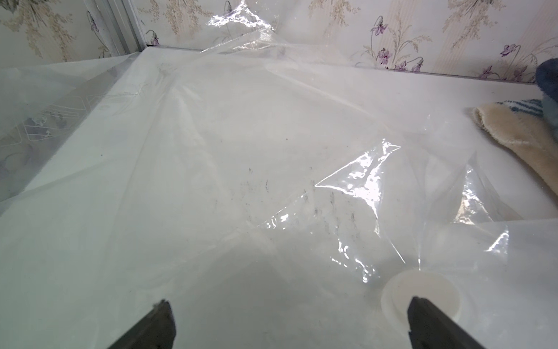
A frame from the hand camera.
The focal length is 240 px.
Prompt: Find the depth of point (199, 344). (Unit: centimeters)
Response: 15.5cm

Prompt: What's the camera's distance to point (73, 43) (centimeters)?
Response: 33.1cm

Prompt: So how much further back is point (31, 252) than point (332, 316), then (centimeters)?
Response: 3.0cm

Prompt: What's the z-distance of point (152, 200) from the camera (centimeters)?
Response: 22.0cm

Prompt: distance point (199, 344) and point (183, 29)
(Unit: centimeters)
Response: 40.4cm

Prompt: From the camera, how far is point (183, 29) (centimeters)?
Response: 38.9cm

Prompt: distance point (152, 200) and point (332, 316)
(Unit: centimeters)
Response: 17.4cm

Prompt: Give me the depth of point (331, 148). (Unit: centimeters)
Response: 25.8cm

